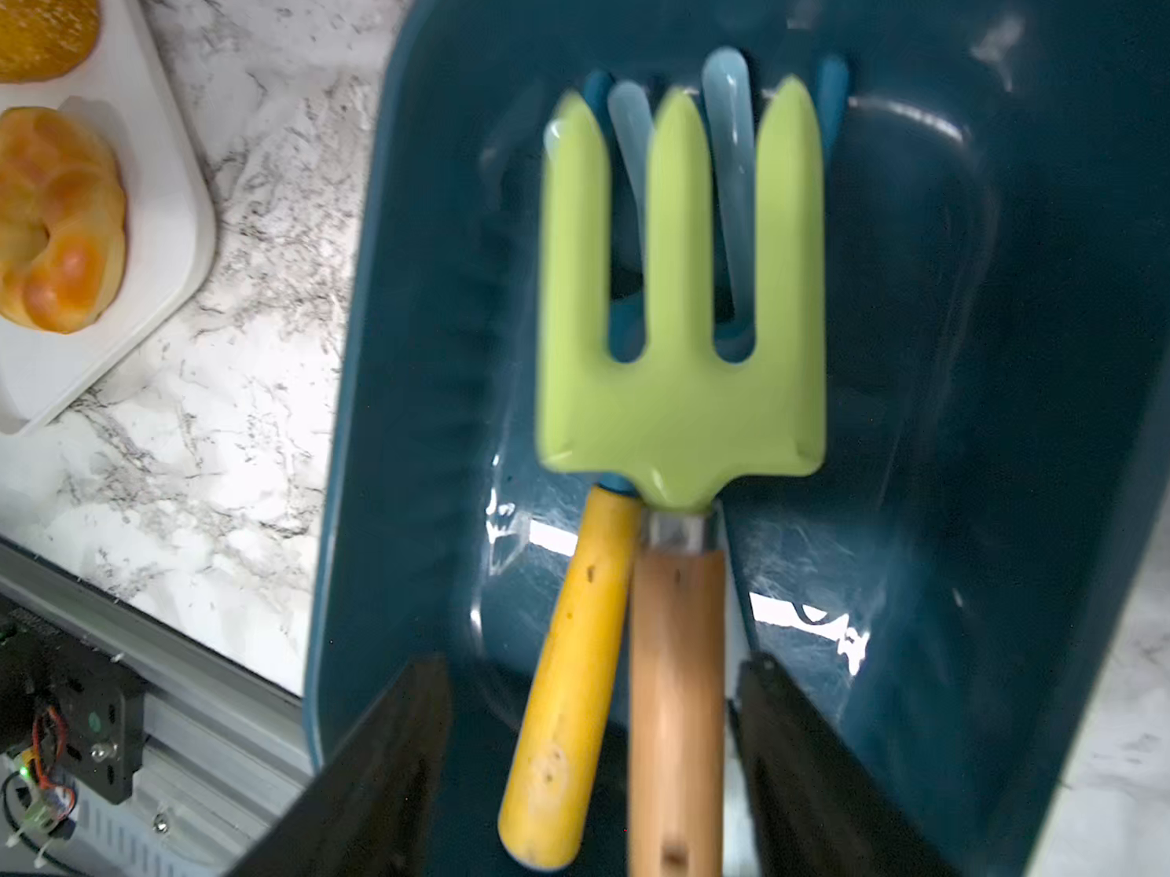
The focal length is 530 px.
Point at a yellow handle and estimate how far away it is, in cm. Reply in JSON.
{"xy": [549, 787], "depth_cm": 14.1}
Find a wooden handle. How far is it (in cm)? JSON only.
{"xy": [680, 584], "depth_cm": 12.8}
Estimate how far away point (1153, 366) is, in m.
0.083
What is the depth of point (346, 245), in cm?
22.7
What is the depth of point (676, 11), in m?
0.139
